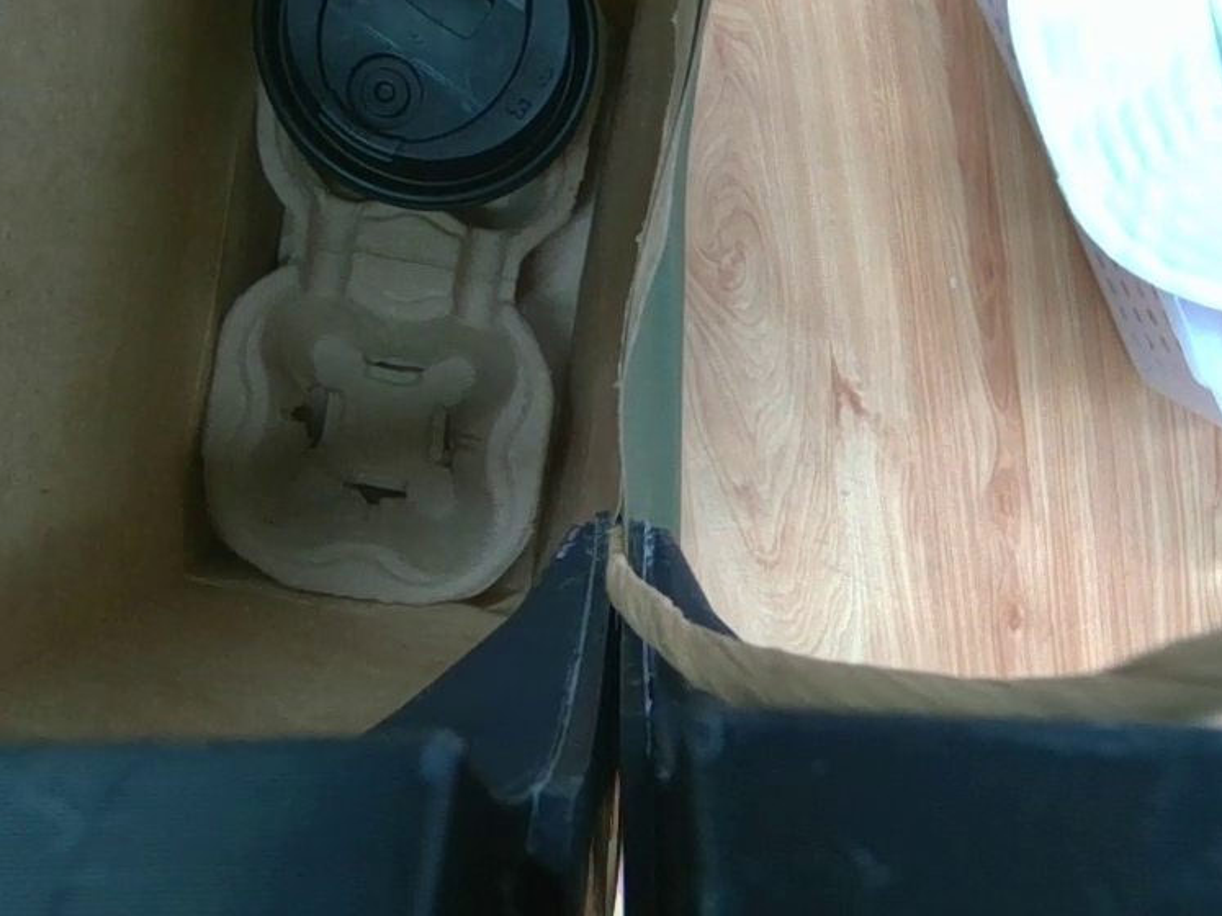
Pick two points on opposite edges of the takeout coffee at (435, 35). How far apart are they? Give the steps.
True size ≈ 8.4 cm
Edge pixels: (254, 35), (596, 35)
Apparent size = 596 − 254 = 342 px
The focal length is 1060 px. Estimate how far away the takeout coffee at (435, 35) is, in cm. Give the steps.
Depth = focal length × true size / apparent size = 1060 × 8.4 / 342 = 26.0 cm
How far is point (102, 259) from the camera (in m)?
0.250
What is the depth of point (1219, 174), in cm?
25.6
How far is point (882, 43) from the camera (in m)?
0.396
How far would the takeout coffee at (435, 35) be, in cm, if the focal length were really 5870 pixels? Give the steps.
Depth = focal length × true size / apparent size = 5870 × 8.4 / 342 = 144.2 cm
